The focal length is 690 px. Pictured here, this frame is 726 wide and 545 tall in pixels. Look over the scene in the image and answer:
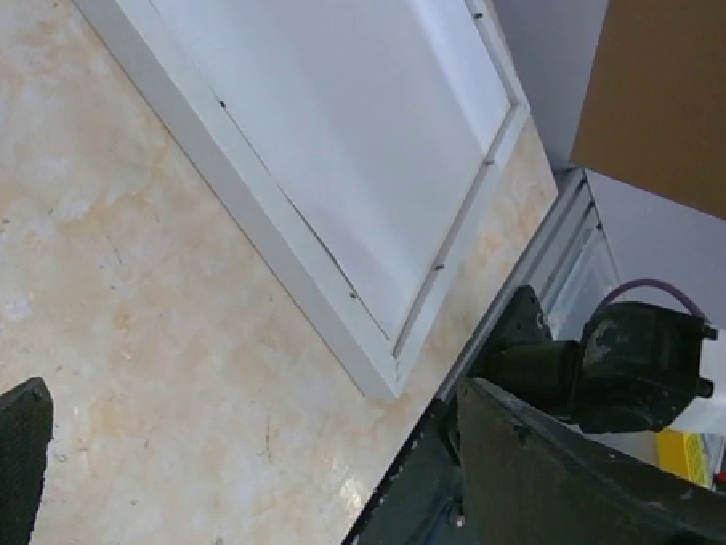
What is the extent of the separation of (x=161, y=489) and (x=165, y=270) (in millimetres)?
112

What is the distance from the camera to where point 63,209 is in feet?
1.001

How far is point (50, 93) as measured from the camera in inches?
12.08

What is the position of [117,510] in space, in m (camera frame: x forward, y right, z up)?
(0.309, -0.116, -0.113)

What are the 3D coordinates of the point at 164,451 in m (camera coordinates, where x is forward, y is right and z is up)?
(0.335, -0.100, -0.090)

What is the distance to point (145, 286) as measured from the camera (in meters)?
0.337

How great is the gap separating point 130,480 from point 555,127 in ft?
2.101

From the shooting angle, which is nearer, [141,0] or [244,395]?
[141,0]

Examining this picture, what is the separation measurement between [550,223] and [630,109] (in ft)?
0.800

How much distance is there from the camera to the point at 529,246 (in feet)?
2.307

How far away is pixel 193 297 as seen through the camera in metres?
0.362

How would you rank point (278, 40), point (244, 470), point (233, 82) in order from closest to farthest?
1. point (244, 470)
2. point (233, 82)
3. point (278, 40)

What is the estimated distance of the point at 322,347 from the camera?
443 mm

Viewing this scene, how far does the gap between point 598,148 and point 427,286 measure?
16.0 cm

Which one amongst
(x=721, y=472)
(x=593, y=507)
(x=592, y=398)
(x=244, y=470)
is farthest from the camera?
(x=721, y=472)

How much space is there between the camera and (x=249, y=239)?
0.400m

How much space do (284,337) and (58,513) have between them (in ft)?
0.557

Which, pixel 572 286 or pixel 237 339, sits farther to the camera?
pixel 572 286

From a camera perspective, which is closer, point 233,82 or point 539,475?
point 539,475

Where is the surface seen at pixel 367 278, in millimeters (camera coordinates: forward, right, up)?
(460, 1, -4)

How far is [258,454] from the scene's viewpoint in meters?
0.387

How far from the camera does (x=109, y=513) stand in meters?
0.306

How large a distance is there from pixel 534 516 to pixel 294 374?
314mm
